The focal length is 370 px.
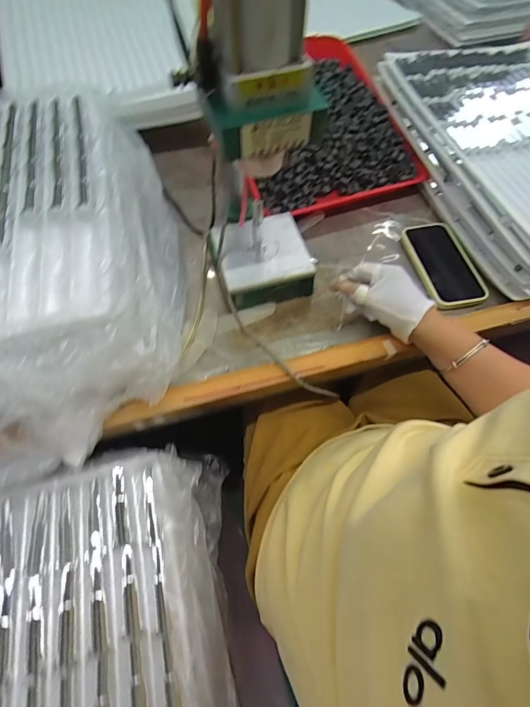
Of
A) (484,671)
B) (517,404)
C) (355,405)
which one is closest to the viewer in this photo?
(484,671)

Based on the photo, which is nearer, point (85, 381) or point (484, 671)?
point (484, 671)

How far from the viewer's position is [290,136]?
0.323 meters

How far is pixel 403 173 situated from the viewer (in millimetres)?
624

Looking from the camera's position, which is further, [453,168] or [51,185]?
[453,168]

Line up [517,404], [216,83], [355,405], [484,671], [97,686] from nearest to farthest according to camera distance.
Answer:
[484,671], [517,404], [216,83], [97,686], [355,405]

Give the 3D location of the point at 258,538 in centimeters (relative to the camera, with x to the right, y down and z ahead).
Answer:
(-0.9, 22.2, 45.9)

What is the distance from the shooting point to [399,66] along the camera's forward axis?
65.1 cm

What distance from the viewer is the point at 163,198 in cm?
57.9

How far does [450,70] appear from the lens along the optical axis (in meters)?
0.638

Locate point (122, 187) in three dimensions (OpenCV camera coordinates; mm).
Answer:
(-193, -225, 485)

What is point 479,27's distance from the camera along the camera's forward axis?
88.2cm

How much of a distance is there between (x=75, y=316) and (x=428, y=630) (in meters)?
0.335

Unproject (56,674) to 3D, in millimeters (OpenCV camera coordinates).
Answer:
(-191, 292, 346)

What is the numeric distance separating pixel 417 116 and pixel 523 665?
719 millimetres

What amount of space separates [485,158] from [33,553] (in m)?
0.781

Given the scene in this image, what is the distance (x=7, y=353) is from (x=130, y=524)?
8.80 inches

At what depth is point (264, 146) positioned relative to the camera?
0.324m

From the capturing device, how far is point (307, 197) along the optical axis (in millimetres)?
607

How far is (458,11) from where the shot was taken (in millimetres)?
886

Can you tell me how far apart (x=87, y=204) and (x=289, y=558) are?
1.461 ft

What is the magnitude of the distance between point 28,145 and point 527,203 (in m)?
0.678

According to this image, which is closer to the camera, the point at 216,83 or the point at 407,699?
the point at 407,699
